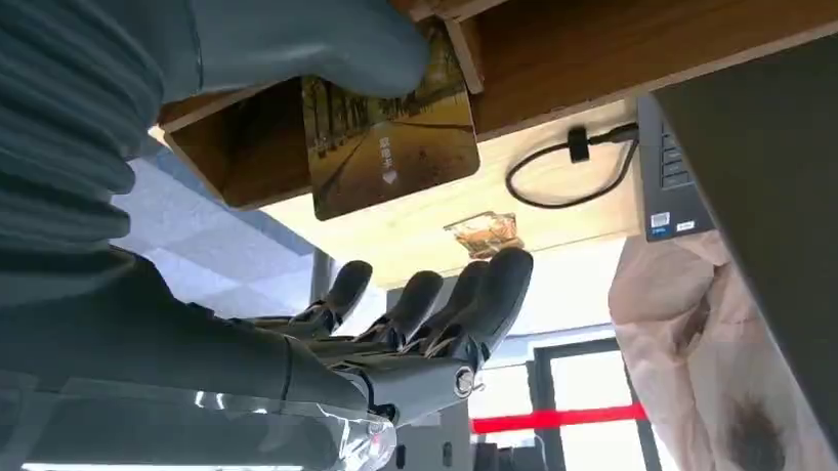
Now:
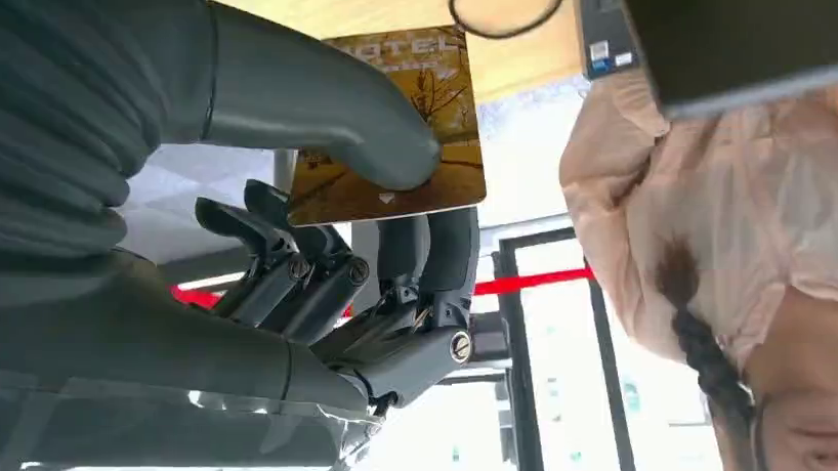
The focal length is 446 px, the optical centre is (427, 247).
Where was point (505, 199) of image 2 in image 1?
[543, 310]
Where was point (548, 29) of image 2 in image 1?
[605, 199]
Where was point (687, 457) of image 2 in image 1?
out of view
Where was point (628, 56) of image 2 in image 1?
[690, 224]
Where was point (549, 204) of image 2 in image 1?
[587, 314]
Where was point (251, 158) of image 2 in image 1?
[289, 258]
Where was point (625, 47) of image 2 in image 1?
[688, 216]
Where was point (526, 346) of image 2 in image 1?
[563, 469]
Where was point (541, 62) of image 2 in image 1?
[596, 225]
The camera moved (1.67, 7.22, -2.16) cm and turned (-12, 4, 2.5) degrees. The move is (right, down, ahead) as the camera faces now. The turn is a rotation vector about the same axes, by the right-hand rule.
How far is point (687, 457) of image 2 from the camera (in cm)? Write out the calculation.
Same point in image 1: out of view, so can't triangulate
Depth ≈ 281.9 cm
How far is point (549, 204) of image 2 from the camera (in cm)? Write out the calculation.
Same point in image 1: (587, 314)
Lens distortion: small
Without the rotation = (587, 314) rotated by (12, -4, -2.5) degrees = (552, 213)
Shift in y = 213 - 204 = 9 px, too small to triangulate
Depth ≈ 288.7 cm
